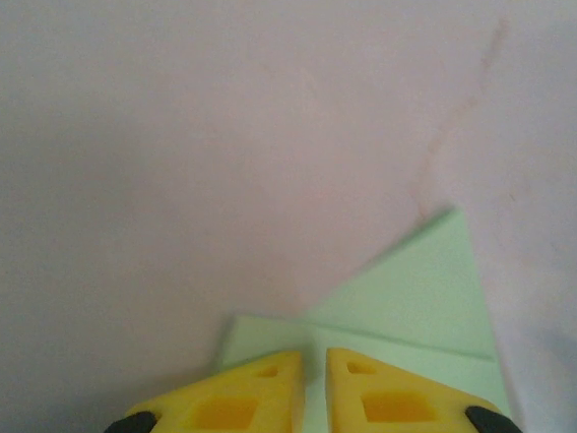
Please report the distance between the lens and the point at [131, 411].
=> 0.06 meters.
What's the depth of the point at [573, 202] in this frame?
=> 0.15 meters.
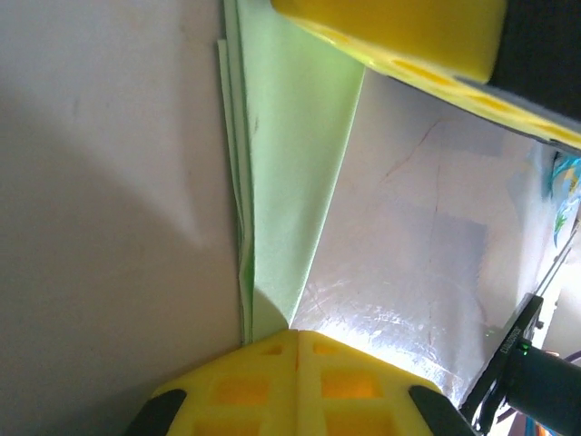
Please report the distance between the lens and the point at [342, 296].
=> 0.11 meters.
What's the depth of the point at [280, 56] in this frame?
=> 0.07 meters.
